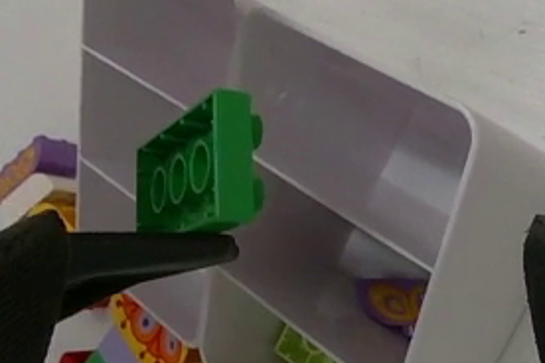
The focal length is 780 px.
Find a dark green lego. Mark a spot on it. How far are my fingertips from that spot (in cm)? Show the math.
Where the fingertips would meet: at (293, 233), depth ≈ 14.9 cm
Dark green lego: at (196, 170), depth ≈ 19.5 cm
Ahead = object depth - fingertip depth = 19.5 - 14.9 = 4.6 cm
Right of the fingertips ≈ -2.6 cm
Down from the fingertips ≈ -1.1 cm
Straight-line distance = √(ahead² + right² + down²) = √(4.6² + (-2.6)² + (-1.1)²) = 5.4 cm
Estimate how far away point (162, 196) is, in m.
0.213
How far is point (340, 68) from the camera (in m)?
0.298
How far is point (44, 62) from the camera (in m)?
0.529
